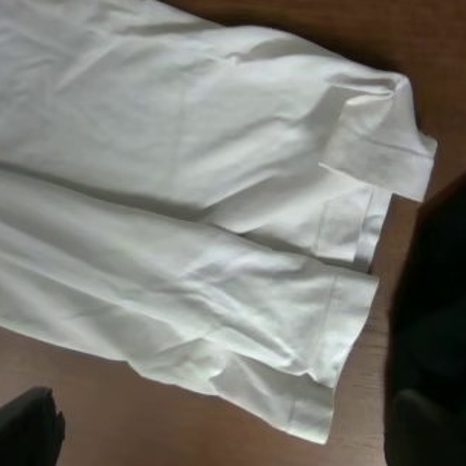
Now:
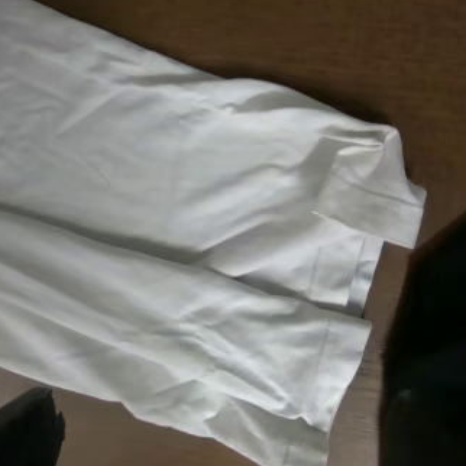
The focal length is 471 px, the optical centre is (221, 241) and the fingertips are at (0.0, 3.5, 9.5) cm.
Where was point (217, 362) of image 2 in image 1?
[222, 319]
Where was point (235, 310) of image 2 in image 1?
[240, 267]
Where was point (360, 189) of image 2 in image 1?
[368, 141]
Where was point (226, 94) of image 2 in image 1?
[230, 43]
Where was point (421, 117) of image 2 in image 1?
[433, 65]
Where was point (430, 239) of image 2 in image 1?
[439, 193]
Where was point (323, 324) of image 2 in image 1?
[329, 280]
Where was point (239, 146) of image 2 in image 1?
[244, 98]
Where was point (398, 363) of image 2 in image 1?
[404, 322]
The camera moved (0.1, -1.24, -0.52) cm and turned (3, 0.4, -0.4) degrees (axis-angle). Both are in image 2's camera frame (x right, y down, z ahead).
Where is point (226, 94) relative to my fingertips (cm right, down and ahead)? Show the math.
In image 1: (230, 43)
Lens distortion: small
Corrected for the turn = (230, 43) rotated by (-3, -0.4, 0.4) degrees = (228, 71)
Disparity in y = 71 - 94 = -23 px
Pixels from centre = 71 - 241 = -170 px
Depth = (focal length × move down - pixels from centre × move ahead) / disparity = (471 × (-1.24) - (-170) × (-0.52)) / (-23) = (-584.04 - 88.4) / (-23) = -672.44 / (-23) = 29.2 cm
Right of the camera = (x - centre x) × depth / focal length = (226 - 221) × 29.2 / 471 = 0.3 cm
Down from the camera = (y - centre y) × depth / focal length = (94 - 241) × 29.2 / 471 = -9.1 cm
From the fingertips = (right, down, depth) - fingertips = (0.3, -9.1, 29.2) - (0.0, 3.5, 9.5) = (0.3, -12.6, 19.7) cm
Between the fingers? no
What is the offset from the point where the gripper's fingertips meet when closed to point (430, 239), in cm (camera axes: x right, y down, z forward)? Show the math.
In image 1: (439, 193)
Lens distortion: small
Corrected for the turn = (439, 193) rotated by (-3, -0.4, 0.4) degrees = (434, 219)
Disparity in y = 219 - 239 = -20 px
Pixels from centre = 219 - 241 = -22 px
Depth = (focal length × move down - pixels from centre × move ahead) / disparity = (471 × (-1.24) - (-22) × (-0.52)) / (-20) = (-584.04 - 11.44) / (-20) = -595.48 / (-20) = 29.8 cm
Right of the camera = (x - centre x) × depth / focal length = (430 - 221) × 29.8 / 471 = 13.2 cm
Down from the camera = (y - centre y) × depth / focal length = (239 - 241) × 29.8 / 471 = -0.1 cm
From the fingertips = (right, down, depth) - fingertips = (13.2, -0.1, 29.8) - (0.0, 3.5, 9.5) = (13.2, -3.6, 20.3) cm
Between the fingers? no
